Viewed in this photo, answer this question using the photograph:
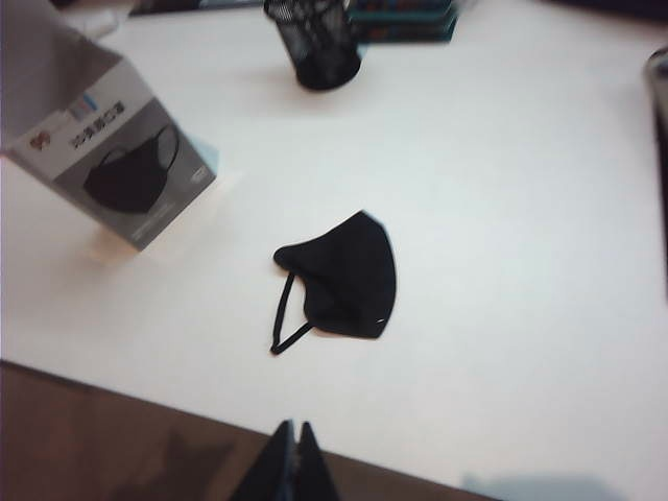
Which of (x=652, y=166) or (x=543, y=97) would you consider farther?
(x=543, y=97)

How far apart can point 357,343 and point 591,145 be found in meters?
0.279

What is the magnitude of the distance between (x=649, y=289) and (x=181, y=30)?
69.8 cm

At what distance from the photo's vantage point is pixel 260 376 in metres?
0.405

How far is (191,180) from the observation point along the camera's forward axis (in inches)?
20.34

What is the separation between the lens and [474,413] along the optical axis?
0.347m

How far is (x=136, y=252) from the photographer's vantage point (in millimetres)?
514

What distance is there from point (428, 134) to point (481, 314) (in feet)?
0.674

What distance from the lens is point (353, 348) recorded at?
0.396 m

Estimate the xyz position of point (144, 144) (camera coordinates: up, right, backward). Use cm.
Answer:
(10.0, -18.7, -45.5)

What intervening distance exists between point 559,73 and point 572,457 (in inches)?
14.54

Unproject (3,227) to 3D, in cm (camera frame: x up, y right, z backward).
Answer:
(2.7, -42.1, -59.6)

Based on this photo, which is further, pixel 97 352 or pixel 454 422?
pixel 97 352

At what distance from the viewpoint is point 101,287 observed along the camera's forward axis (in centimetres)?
50.2

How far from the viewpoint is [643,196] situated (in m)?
0.397

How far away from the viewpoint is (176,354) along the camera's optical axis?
1.436 feet

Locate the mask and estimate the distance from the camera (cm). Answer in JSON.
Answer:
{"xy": [348, 277], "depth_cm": 42.5}

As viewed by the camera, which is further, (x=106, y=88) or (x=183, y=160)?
(x=183, y=160)
